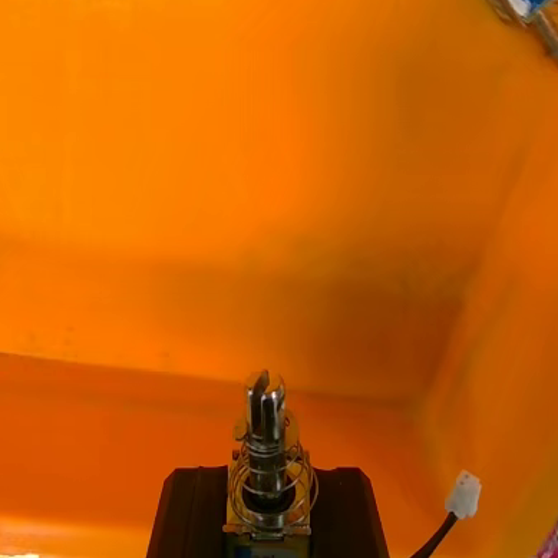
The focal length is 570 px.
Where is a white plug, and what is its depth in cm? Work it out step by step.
Position in the image: (466, 494)
Endpoints: (456, 517), (475, 477)
Span in pixels = sqrt((475 - 456)^2 + (517 - 477)^2) = 44 px
Actual span ≈ 1.5 cm
Depth = focal length * actual span / span in pixels = 570 * 1.5 / 44 = 19.4 cm
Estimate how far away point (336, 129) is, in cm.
18.9
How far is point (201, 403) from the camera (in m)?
0.216
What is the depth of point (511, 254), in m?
0.195
